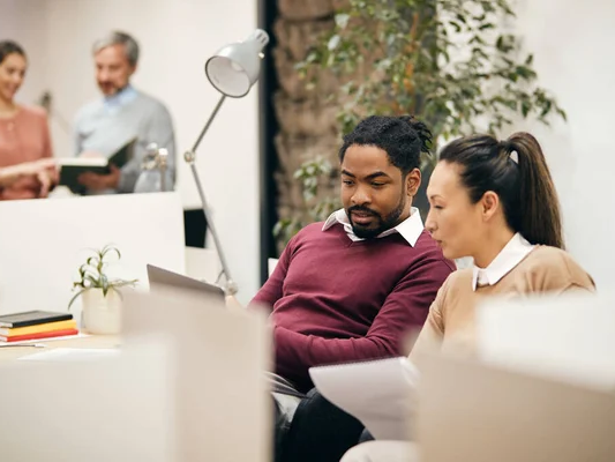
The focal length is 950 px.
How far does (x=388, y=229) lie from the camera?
8.00 feet

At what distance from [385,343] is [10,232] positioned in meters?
1.23

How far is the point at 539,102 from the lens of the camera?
369 cm

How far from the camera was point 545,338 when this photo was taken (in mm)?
1184

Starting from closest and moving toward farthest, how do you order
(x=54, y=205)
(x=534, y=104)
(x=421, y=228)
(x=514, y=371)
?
(x=514, y=371), (x=421, y=228), (x=54, y=205), (x=534, y=104)

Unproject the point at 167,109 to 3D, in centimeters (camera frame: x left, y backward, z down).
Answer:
(81, -551, -71)

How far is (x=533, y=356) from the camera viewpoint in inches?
46.6

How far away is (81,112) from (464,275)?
381cm

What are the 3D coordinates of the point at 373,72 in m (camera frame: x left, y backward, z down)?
(-0.33, -4.72, -0.78)

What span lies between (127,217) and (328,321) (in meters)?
0.93

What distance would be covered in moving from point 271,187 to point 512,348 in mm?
4253

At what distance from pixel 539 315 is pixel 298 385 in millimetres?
1262

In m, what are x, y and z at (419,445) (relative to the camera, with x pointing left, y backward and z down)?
(-0.13, -1.13, 0.25)

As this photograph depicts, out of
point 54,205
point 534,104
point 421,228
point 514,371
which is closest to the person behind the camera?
point 514,371

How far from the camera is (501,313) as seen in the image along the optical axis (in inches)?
46.8

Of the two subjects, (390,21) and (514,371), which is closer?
(514,371)

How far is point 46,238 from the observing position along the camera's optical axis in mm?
2873

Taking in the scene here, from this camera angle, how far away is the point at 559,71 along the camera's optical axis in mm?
3752

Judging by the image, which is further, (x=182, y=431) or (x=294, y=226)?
(x=294, y=226)

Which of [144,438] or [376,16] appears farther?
[376,16]

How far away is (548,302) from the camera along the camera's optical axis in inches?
48.0

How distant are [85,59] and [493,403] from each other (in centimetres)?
558

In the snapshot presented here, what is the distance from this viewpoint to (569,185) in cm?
375
